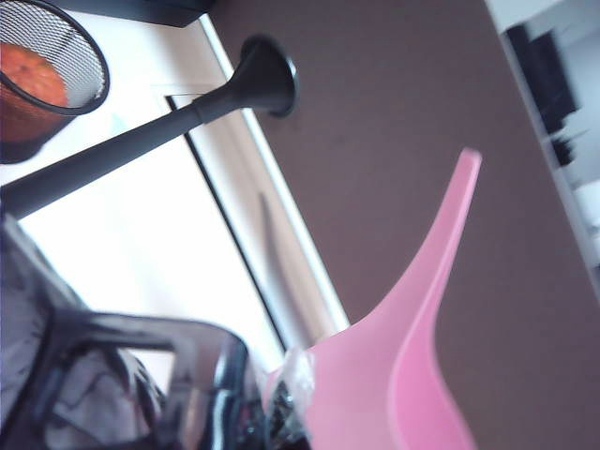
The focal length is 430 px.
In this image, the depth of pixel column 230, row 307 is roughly 19.2 inches.
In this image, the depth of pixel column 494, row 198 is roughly 19.1 inches.
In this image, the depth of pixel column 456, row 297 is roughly 21.3 inches.
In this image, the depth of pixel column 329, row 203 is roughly 23.7 inches.
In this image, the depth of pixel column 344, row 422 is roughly 14.8 inches.
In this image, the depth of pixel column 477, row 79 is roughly 18.0 inches.
